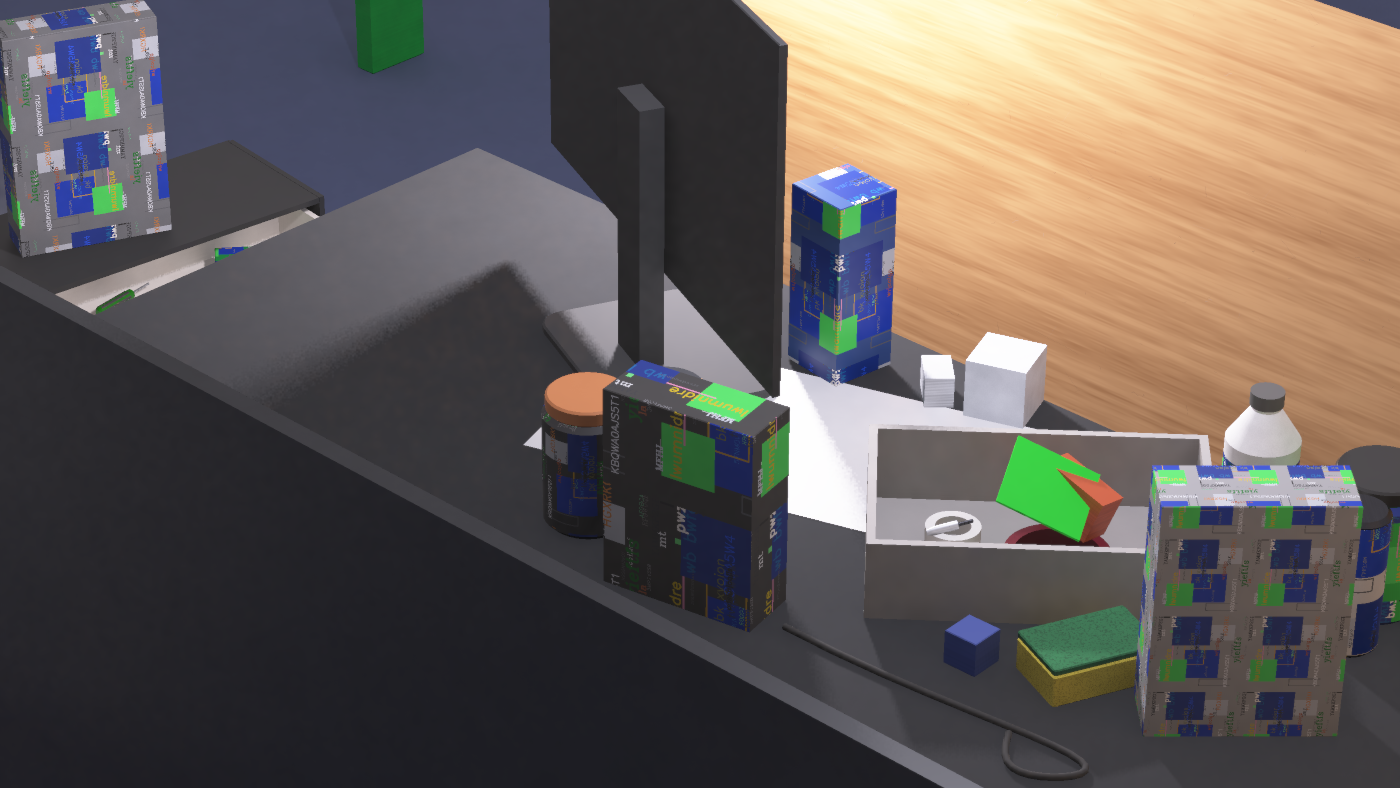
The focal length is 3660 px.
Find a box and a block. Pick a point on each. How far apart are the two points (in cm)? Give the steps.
Box: pixel (1246, 599), depth ≈ 290.9 cm
Block: pixel (1005, 380), depth ≈ 338.3 cm
Gap in the image plane ≈ 23.2 cm
Depth gap = 338.3 − 290.9 = 47.4 cm
Distance = √(gap in the image plane² + depth gap²) = √(23.2² + 47.4²) = 52.8 cm
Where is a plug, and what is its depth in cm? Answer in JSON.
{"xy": [946, 527], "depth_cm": 319.1}
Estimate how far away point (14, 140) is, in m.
4.566
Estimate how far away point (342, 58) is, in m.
6.201
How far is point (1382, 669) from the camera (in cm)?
306.2
